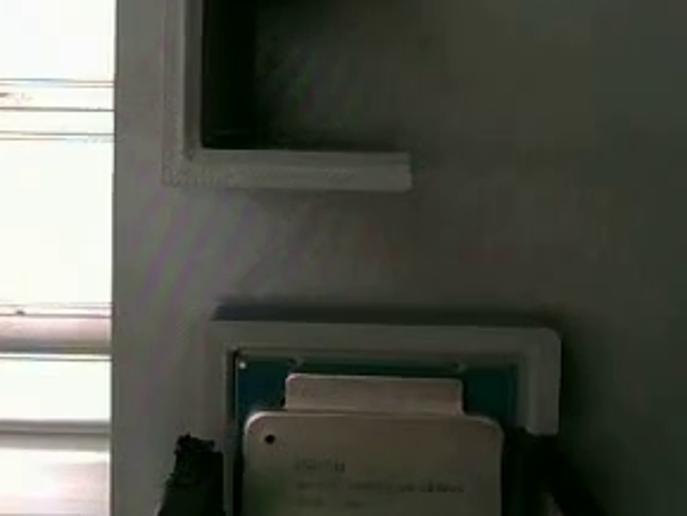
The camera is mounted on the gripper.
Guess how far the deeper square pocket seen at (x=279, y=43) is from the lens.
~15.8cm.
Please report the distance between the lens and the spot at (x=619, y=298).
~16.6cm.
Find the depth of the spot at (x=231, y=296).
~16.4cm.
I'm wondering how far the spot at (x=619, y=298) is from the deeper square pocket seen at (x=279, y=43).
~7.3cm.
